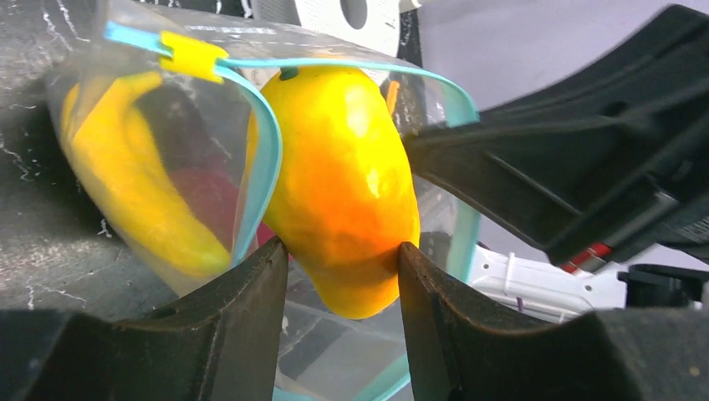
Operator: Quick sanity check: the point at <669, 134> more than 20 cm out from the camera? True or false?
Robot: false
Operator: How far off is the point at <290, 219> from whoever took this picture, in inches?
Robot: The camera is 4.9 in from the point at <290, 219>.
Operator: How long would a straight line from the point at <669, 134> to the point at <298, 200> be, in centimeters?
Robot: My estimate is 13.5 cm.
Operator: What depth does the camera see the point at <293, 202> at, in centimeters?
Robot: Depth: 12.1 cm.
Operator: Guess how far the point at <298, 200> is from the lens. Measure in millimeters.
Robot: About 120 mm.
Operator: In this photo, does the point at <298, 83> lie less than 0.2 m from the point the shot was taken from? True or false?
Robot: true
